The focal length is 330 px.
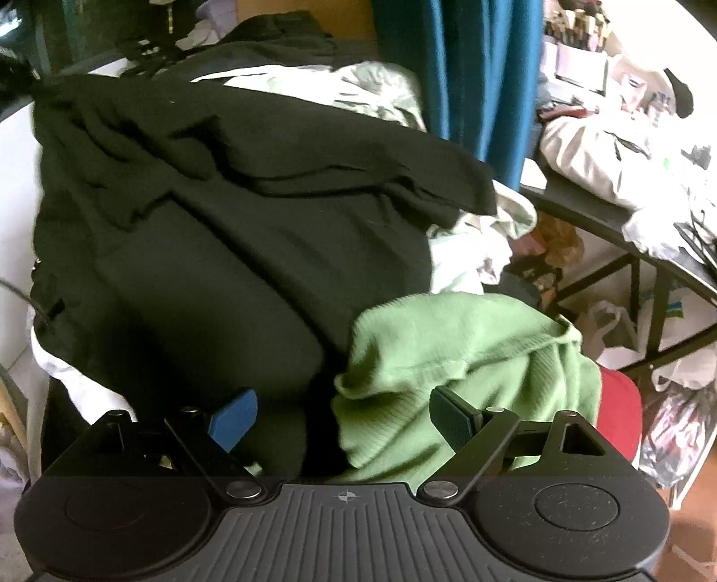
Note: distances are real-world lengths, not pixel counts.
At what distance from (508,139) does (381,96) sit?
0.491 feet

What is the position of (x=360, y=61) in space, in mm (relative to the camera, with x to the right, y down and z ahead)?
(18, -258, 271)

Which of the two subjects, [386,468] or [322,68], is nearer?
[386,468]

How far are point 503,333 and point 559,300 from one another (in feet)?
2.97

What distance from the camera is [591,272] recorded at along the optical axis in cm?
77.3

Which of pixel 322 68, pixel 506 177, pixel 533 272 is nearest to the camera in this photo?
pixel 322 68

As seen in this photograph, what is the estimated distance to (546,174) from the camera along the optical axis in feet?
1.25

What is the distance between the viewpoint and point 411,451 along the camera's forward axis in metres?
0.16

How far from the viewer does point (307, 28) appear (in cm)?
27.3

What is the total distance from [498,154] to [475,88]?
0.10 metres

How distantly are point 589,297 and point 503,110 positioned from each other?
78.7 centimetres

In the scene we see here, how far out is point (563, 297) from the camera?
0.88 metres

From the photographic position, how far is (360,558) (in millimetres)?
37

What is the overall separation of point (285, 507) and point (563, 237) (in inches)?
35.29

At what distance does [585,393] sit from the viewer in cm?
17.7

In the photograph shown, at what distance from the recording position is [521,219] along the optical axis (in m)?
0.28

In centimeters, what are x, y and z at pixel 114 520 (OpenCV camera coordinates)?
(-3.5, 3.2, 3.6)

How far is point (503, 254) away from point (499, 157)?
11.8 cm

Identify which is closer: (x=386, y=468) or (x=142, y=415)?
(x=386, y=468)

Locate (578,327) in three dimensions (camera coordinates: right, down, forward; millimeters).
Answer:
(664, 37, 779)

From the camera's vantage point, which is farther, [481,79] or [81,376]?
[481,79]

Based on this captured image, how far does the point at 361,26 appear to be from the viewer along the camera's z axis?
0.924 feet

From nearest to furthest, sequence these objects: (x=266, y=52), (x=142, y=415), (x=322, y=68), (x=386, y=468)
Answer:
(x=386, y=468), (x=142, y=415), (x=266, y=52), (x=322, y=68)
